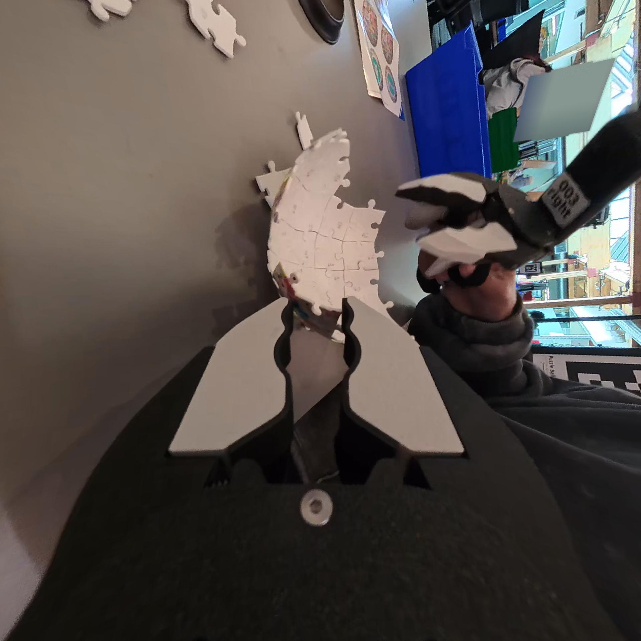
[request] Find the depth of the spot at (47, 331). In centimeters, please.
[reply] 10 centimeters
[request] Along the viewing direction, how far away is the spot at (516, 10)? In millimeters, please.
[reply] 2402 millimeters
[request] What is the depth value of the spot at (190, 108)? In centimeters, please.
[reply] 15 centimeters
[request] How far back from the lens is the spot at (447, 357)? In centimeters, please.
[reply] 36 centimeters
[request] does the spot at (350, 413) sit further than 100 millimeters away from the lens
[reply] no
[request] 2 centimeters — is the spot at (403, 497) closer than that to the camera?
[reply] no
